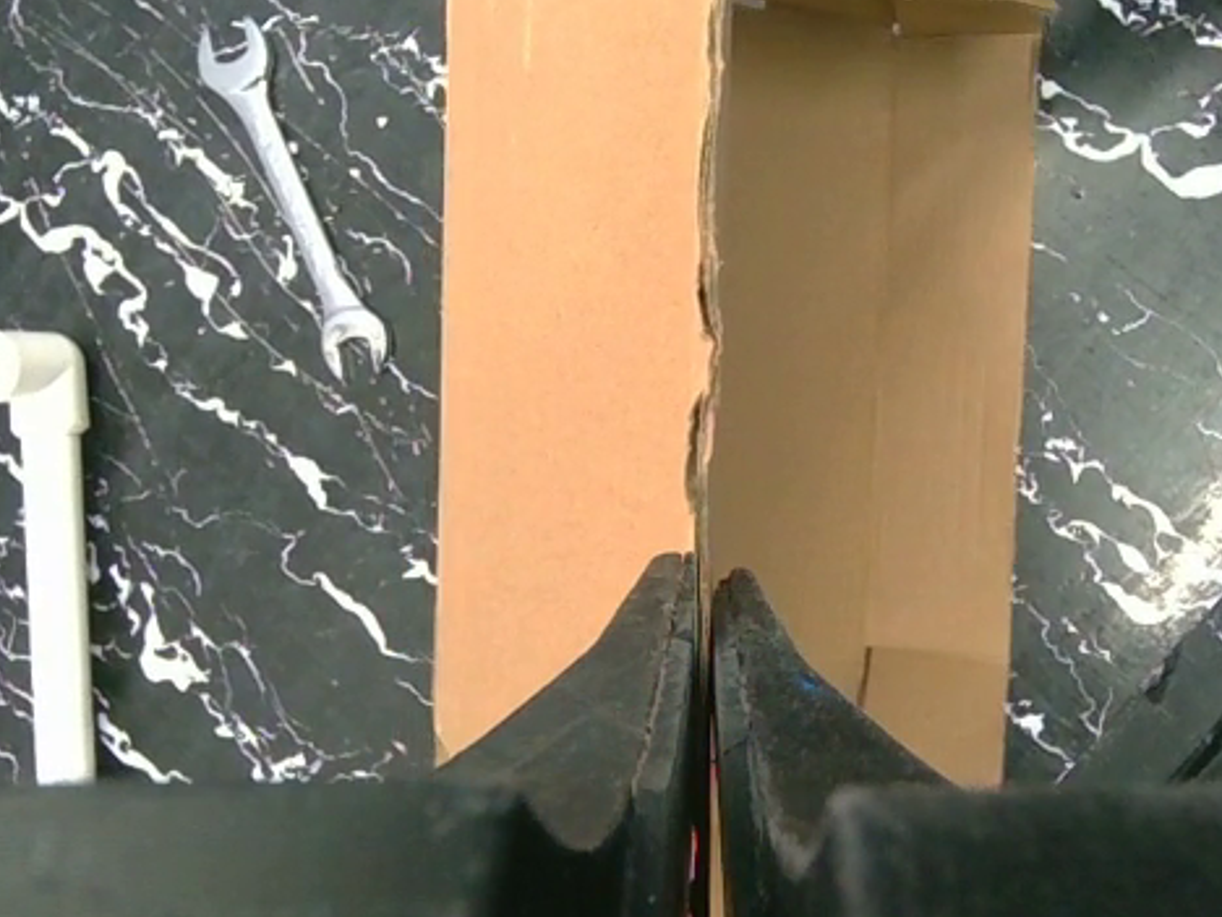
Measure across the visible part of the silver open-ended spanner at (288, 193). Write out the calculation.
Actual size ≈ 14.6 cm
Endpoints: (232, 57), (349, 337)
Size in the image = √((349 − 232)² + (337 − 57)²) = 303 px
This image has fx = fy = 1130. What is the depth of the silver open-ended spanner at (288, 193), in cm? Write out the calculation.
Distance = focal length × actual size ÷ size in the image = 1130 × 14.6 ÷ 303 = 54.4 cm
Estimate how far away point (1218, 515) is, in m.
0.442
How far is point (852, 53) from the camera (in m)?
0.415
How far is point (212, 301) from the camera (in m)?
0.544
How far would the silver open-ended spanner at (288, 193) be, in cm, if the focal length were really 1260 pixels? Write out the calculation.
Distance = focal length × actual size ÷ size in the image = 1260 × 14.6 ÷ 303 = 60.7 cm
